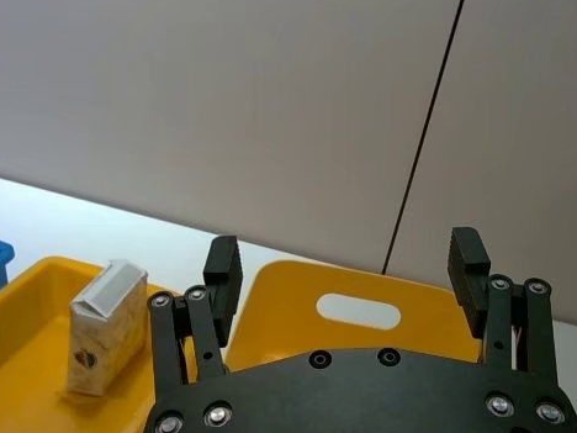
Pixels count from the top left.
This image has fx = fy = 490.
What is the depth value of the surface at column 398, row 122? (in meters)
Estimated at 0.535 m.
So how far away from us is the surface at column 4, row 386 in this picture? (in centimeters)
Around 42.6 cm.
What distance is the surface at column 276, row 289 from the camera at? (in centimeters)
It's 46.5 cm away.
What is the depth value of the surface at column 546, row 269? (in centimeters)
Looks like 57.5 cm.
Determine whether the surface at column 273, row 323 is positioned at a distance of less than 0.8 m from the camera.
yes
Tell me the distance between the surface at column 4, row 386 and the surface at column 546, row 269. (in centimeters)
Somewhere around 57.9 cm.
